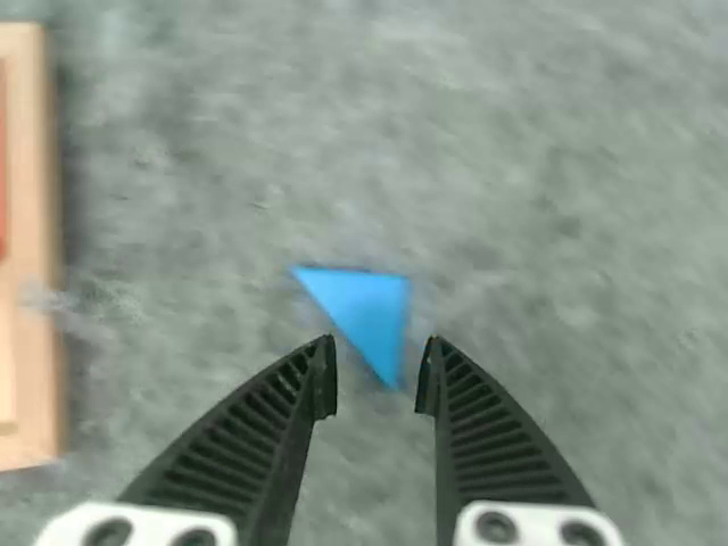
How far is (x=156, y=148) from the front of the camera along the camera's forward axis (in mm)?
153

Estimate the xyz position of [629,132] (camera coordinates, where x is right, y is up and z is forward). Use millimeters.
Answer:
(87, 48, 177)

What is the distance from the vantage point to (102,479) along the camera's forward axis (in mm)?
143

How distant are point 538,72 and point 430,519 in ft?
0.488

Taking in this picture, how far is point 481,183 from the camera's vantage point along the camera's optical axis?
0.167 m

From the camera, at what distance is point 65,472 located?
5.59 inches

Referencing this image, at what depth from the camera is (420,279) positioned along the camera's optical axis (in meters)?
0.162

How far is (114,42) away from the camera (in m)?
0.153

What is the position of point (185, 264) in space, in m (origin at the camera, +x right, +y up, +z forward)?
(-0.056, 0.003, 0.151)

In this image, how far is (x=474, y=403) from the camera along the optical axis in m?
0.107

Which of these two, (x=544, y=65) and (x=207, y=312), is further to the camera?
(x=544, y=65)

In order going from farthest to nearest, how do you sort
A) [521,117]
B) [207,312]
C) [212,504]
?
[521,117]
[207,312]
[212,504]

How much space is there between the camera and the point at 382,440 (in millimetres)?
156

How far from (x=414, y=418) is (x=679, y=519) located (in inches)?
3.79

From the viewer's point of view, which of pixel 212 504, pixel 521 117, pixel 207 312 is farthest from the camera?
pixel 521 117

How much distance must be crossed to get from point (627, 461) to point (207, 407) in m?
0.134

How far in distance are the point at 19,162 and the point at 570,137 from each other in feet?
0.545

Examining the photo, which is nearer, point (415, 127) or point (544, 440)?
point (544, 440)

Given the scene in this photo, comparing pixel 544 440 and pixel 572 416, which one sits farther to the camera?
pixel 572 416

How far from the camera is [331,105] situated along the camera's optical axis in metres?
0.162

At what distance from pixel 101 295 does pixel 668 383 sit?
0.180 metres

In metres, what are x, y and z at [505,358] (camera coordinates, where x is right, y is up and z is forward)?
(0.042, -0.027, 0.164)
